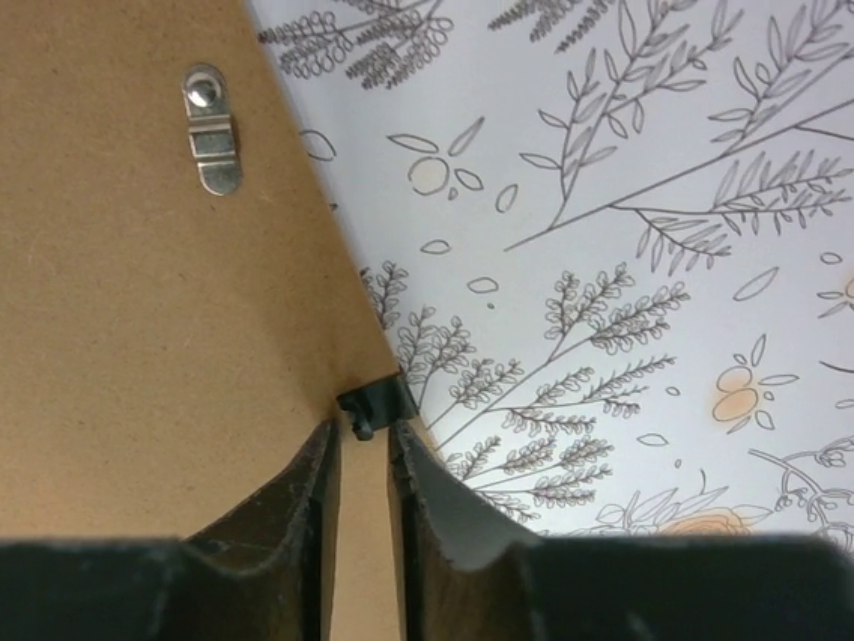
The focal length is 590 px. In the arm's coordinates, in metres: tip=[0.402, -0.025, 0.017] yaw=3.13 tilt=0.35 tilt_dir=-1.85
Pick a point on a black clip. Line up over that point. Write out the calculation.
Black clip: pixel (378, 405)
Going straight down, the gripper lands at: (360, 424)
Error right in the picture: about 0.005 m
Error up in the picture: about 0.004 m
Picture right, in the arm's axes = (cos(yaw), sin(yaw)) = (cos(3.13), sin(3.13)) = (-1.000, 0.012)
Picture up, in the arm's axes = (-sin(yaw), cos(yaw)) = (-0.012, -1.000)
Move = error right * picture right + error up * picture up = 0.005 * (-1.000, 0.012) + 0.004 * (-0.012, -1.000) = (-0.005, -0.004) m
Target = tip + move = (0.402, -0.025) + (-0.005, -0.004) = (0.397, -0.029) m
Length of the move = sqrt((-0.005)^2 + (-0.004)^2) = 0.006 m
Lined up already (within 0.02 m)? 0.006 < 0.02, so yes
